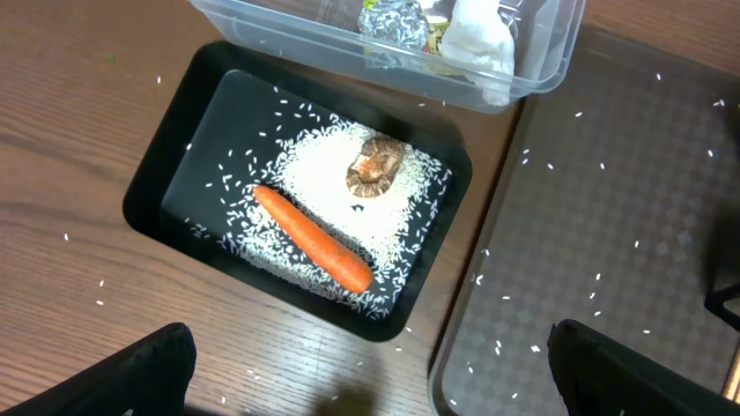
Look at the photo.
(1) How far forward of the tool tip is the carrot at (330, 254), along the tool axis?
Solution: Around 0.214 metres.
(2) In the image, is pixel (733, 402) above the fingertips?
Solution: No.
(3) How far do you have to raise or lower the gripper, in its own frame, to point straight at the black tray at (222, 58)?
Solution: 0.044 metres up.
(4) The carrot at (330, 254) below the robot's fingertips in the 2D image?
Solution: No.
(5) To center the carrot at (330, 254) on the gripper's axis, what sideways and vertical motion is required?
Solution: 0.038 metres left, then 0.114 metres down.
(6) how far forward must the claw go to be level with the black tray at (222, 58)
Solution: Around 0.319 metres.
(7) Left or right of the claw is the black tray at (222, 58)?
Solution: Left.
